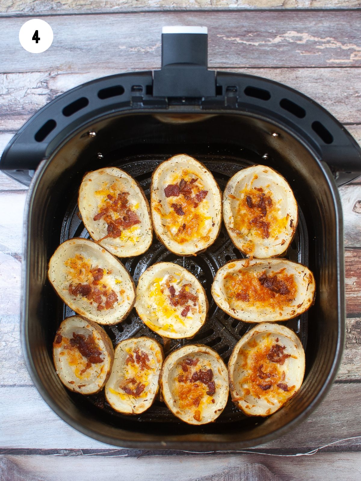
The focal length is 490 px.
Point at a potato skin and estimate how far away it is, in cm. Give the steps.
Location: (153, 215)
Edge pixels: (176, 154), (189, 256)
Apparent size = √((189 - 176)² + (256 - 154)²) = 103 px
Physical size ≈ 8.4 cm
Depth = focal length · physical size / apparent size = 490 · 8.4 / 103 = 40.0 cm
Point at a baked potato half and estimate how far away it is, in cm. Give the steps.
Location: (263, 289)
Edge pixels: (211, 289), (314, 289)
Apparent size = 314 - 211 = 103 px
Physical size ≈ 8.4 cm
Depth = focal length · physical size / apparent size = 490 · 8.4 / 103 = 40.0 cm
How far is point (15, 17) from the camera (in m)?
0.44
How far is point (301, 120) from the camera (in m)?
0.36
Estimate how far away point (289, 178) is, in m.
0.41
